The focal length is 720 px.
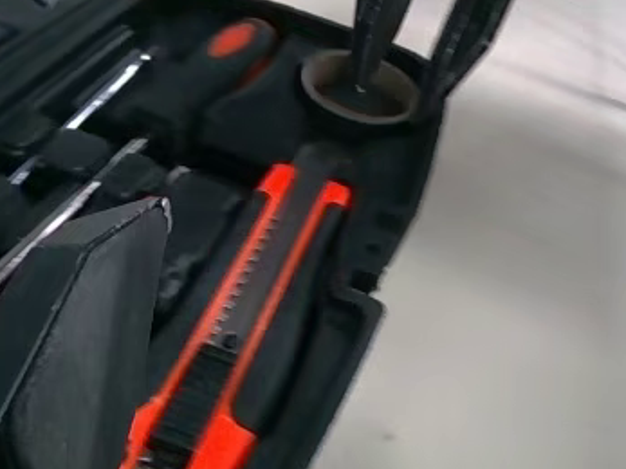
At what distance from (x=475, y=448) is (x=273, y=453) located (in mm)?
60

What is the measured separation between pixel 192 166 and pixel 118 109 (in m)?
0.03

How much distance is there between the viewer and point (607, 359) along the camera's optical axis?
8.74 inches

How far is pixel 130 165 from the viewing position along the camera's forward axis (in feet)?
0.75

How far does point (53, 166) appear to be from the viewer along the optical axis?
0.22 meters

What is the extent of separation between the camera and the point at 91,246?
0.08m

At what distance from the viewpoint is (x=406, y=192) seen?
23.8 cm

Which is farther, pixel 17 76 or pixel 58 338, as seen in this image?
pixel 17 76

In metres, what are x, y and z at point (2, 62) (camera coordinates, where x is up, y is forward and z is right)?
(0.058, 0.240, -0.104)

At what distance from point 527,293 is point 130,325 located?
0.576 ft

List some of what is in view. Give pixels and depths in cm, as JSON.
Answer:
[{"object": "greyish tape roll", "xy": [363, 82], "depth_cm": 27.5}]

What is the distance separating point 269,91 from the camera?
267mm

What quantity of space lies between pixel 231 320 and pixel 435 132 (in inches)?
4.42

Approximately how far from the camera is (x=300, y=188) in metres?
0.23

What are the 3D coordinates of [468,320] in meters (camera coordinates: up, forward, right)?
(-0.027, 0.226, 0.050)

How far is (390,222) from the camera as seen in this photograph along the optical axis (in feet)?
0.74

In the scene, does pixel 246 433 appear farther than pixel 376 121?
No
